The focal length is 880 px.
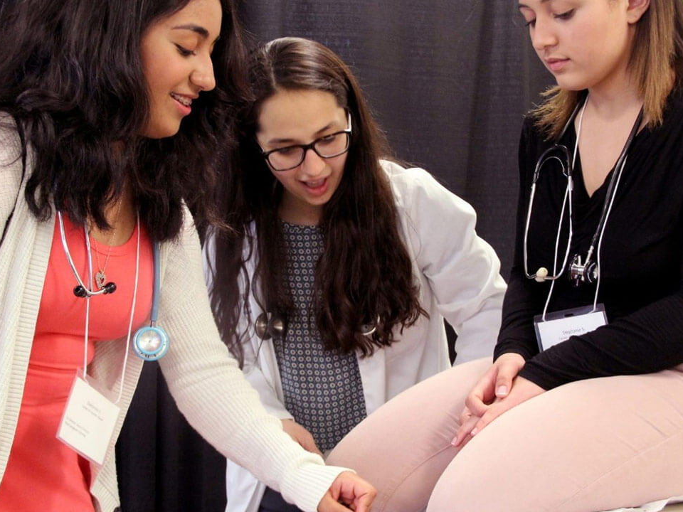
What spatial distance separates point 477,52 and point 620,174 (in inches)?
47.8

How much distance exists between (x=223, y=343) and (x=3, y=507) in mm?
416

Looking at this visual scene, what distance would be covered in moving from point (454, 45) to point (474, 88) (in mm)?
134

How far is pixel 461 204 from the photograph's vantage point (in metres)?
1.83

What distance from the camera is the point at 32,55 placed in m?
1.19

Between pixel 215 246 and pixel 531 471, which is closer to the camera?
pixel 531 471

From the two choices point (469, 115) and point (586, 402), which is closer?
point (586, 402)

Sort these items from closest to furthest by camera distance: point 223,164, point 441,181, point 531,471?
point 531,471 < point 223,164 < point 441,181

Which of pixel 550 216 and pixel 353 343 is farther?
pixel 353 343

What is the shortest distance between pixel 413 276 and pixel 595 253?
562mm

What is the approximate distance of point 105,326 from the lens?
1288mm

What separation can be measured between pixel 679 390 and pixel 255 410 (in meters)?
0.63

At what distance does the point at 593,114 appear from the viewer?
1.40m

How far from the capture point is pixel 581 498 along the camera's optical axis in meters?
1.16

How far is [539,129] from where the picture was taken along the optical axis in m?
1.52

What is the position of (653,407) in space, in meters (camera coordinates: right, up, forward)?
(0.43, -0.21, 1.20)

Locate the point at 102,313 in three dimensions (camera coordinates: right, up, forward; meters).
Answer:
(-0.35, -0.08, 1.26)

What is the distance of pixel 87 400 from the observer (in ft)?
3.99

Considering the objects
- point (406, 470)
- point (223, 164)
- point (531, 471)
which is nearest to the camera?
point (531, 471)

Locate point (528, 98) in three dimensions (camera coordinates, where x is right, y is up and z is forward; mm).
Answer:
(524, 442, 2466)

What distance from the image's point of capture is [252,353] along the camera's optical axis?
190 centimetres

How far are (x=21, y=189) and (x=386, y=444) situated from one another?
69cm

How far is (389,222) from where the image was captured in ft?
5.88
